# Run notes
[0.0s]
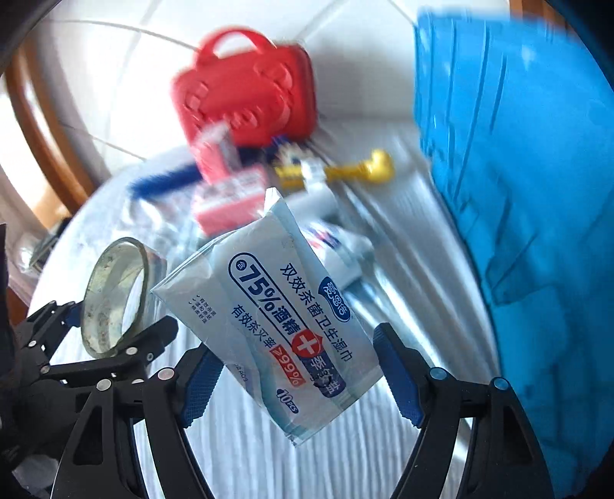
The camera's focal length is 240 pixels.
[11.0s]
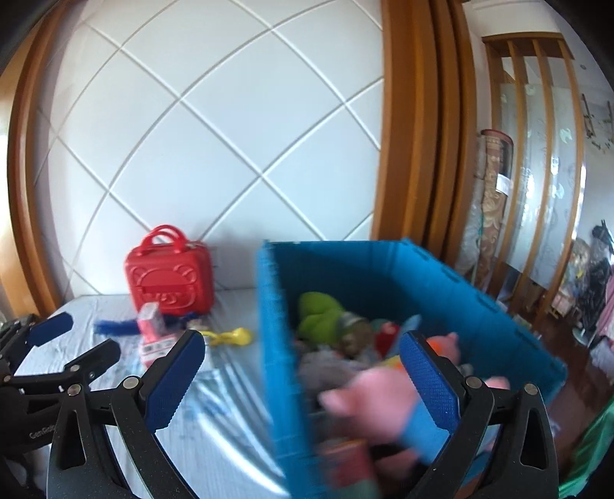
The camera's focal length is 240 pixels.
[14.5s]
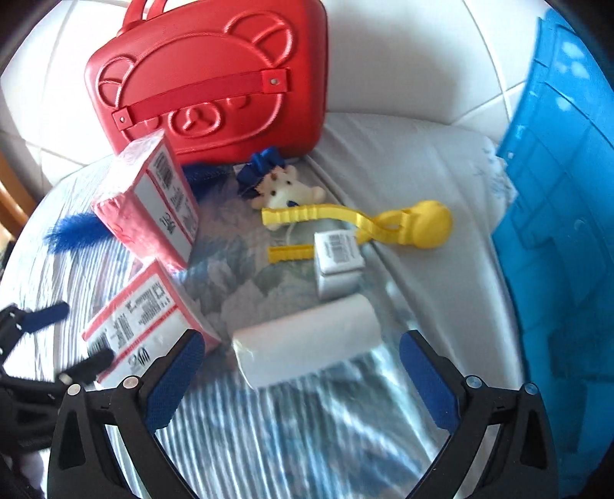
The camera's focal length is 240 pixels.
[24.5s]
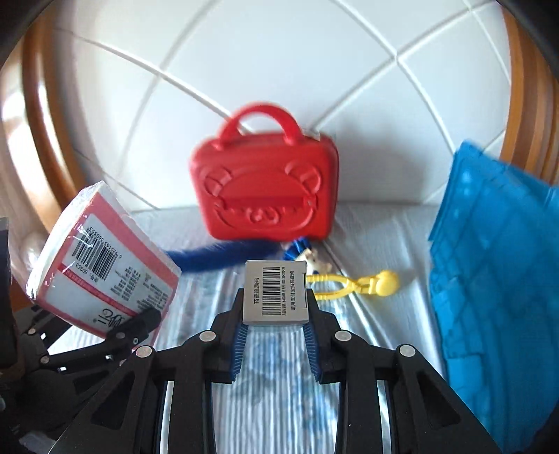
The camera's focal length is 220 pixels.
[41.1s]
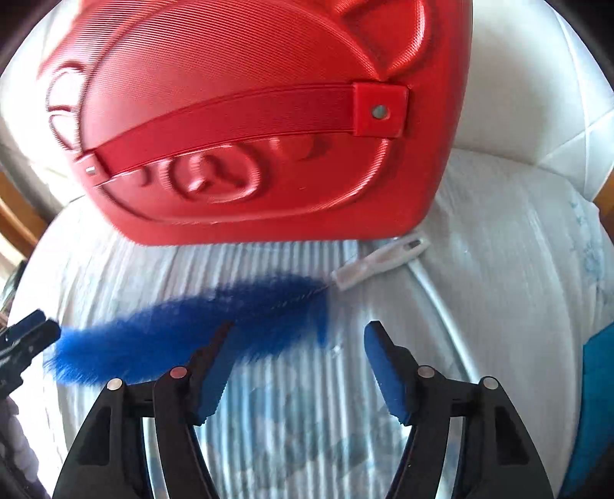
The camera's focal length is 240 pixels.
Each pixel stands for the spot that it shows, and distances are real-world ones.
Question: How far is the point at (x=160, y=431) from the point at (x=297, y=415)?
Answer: Looks like 74 mm.

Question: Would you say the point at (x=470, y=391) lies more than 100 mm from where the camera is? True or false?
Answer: False

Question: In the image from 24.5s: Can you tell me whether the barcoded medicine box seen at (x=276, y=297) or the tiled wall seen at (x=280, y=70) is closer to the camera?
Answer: The barcoded medicine box is closest.

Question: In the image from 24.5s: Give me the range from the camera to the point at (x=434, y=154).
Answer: 481 mm or so.

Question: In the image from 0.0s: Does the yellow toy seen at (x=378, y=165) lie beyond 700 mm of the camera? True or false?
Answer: False

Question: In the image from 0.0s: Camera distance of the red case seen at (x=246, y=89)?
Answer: 345 mm or so.

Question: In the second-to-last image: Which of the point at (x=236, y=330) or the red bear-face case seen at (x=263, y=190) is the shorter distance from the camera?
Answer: The point at (x=236, y=330) is the nearer one.

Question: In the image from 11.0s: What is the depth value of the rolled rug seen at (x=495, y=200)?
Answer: Looks like 883 mm.

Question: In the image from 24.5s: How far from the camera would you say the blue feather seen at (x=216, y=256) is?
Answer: Close to 437 mm.

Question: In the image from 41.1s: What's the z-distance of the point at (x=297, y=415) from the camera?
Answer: Close to 101 mm.

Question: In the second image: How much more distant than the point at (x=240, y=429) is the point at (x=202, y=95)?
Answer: Around 249 mm, I think.

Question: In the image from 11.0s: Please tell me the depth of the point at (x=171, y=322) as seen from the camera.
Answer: It's 652 mm away.

